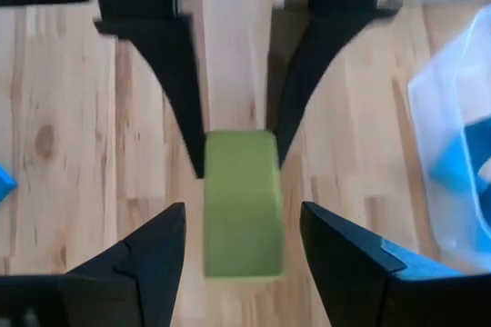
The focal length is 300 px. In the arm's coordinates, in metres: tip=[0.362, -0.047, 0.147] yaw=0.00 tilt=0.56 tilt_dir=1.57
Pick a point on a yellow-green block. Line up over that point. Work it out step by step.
Yellow-green block: pixel (244, 222)
Spot straight below the gripper: (245, 214)
Offset right in the picture ≈ -0.001 m
Offset up in the picture ≈ -0.003 m
Picture right, in the arm's axes = (cos(yaw), sin(yaw)) = (cos(0.00), sin(0.00)) = (1.000, 0.000)
Picture up, in the arm's axes = (-sin(yaw), cos(yaw)) = (0.000, 1.000)
Move = offset right × picture right + offset up × picture up = -0.001 × (1.000, 0.000) + (-0.003) × (0.000, 1.000) = (-0.001, -0.003) m
Goal = tip + move = (0.362, -0.047) + (-0.001, -0.003) = (0.361, -0.050) m
Distance to move = √((-0.001)² + (-0.003)²) = 0.003 m
Lined up already (within 0.02 m)? 0.003 < 0.02, so yes
